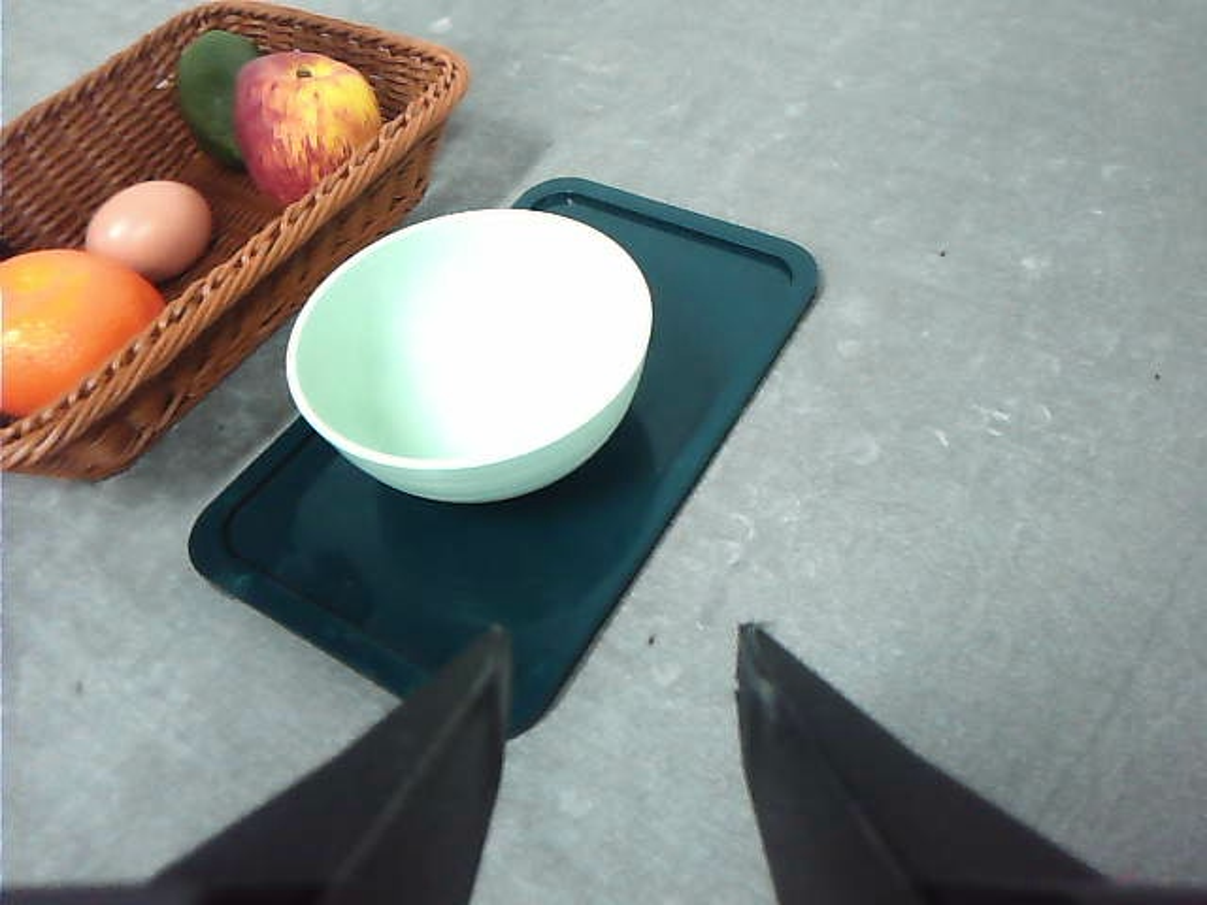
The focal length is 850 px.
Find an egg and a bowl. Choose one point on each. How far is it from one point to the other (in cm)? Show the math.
Egg: pixel (153, 227), depth ≈ 39.0 cm
Bowl: pixel (466, 357), depth ≈ 36.7 cm
Offset in the image plane ≈ 15.9 cm
Depth offset = 39.0 − 36.7 = 2.3 cm
Distance = √(offset in the image plane² + depth offset²) = √(15.9² + 2.3²) = 16.1 cm
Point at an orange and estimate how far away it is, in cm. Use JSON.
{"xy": [72, 306], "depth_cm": 33.0}
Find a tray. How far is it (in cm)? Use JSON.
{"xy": [383, 575], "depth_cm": 32.1}
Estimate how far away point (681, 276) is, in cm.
40.8
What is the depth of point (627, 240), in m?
0.427
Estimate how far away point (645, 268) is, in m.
0.414
